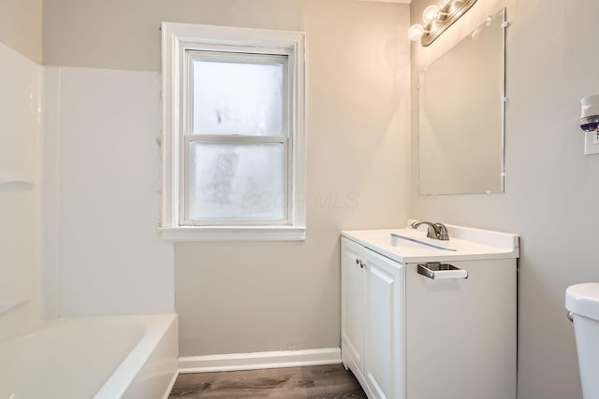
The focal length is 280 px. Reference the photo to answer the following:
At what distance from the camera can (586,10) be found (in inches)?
35.4

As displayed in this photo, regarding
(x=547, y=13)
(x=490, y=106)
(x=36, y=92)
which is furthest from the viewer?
(x=36, y=92)

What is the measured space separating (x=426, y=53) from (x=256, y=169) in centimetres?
130

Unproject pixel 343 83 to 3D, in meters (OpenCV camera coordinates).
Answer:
(0.29, -0.77, 1.83)

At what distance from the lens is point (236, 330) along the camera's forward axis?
1.76 metres

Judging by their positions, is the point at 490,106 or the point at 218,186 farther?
the point at 218,186

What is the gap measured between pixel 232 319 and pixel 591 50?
203 cm

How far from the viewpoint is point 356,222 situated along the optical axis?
6.12ft

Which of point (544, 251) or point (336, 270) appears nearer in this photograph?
point (544, 251)

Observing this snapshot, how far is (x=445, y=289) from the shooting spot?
3.55 feet

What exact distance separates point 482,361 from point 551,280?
0.41 metres

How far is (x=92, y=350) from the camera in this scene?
4.88 ft

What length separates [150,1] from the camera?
1689 mm

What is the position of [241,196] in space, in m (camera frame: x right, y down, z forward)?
(-0.39, -0.02, 1.86)

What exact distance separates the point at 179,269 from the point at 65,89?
126 cm

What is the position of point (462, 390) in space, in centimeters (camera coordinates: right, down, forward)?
(64, 75, 109)

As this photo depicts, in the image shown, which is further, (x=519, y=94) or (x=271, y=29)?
(x=271, y=29)

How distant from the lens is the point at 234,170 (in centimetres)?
186

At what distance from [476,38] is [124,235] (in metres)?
2.20

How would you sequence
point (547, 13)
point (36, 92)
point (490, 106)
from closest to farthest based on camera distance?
point (547, 13) → point (490, 106) → point (36, 92)

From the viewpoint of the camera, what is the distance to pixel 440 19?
5.15ft

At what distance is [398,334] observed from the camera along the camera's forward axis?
3.57 feet

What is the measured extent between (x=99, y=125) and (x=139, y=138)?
0.24 metres
